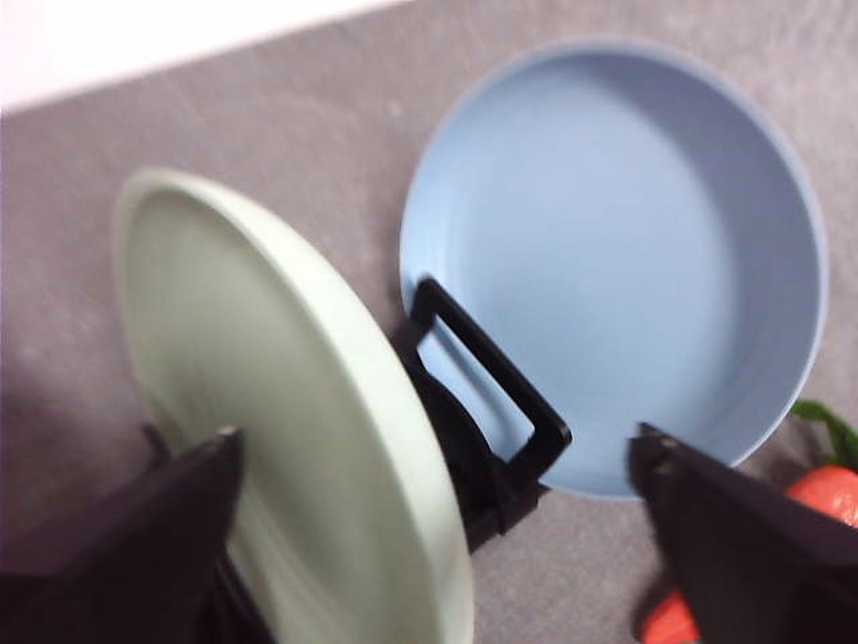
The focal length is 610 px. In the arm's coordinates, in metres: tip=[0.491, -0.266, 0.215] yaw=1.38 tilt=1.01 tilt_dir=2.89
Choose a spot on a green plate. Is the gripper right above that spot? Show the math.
Green plate: pixel (288, 404)
Spot straight below the gripper: (435, 509)
Gap right in the image ≈ -0.042 m
Gap up in the image ≈ 0.041 m
Image right, in the arm's axes = (cos(yaw), sin(yaw)) = (cos(1.38), sin(1.38)) = (0.190, 0.982)
Image up, in the arm's axes = (-sin(yaw), cos(yaw)) = (-0.982, 0.190)
Move = gap right × image right + gap up × image up = -0.042 × (0.190, 0.982) + 0.041 × (-0.982, 0.190) = (-0.048, -0.033) m
Target = tip + move = (0.491, -0.266) + (-0.048, -0.033) = (0.443, -0.299) m
Distance to move = √((-0.048)² + (-0.033)²) = 0.058 m
Lined up (within 0.02 m)? 0.058 ≥ 0.02, so no
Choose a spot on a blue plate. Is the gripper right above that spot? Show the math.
Blue plate: pixel (630, 256)
Spot straight below the gripper: (435, 509)
Gap right in the image ≈ 0.096 m
Gap up in the image ≈ 0.143 m
Image right, in the arm's axes = (cos(yaw), sin(yaw)) = (cos(1.38), sin(1.38)) = (0.190, 0.982)
Image up, in the arm's axes = (-sin(yaw), cos(yaw)) = (-0.982, 0.190)
Move = gap right × image right + gap up × image up = 0.096 × (0.190, 0.982) + 0.143 × (-0.982, 0.190) = (-0.122, 0.121) m
Target = tip + move = (0.491, -0.266) + (-0.122, 0.121) = (0.369, -0.145) m
Distance to move = √((-0.122)² + 0.121²) = 0.172 m
Lined up (within 0.02 m)? 0.172 ≥ 0.02, so no
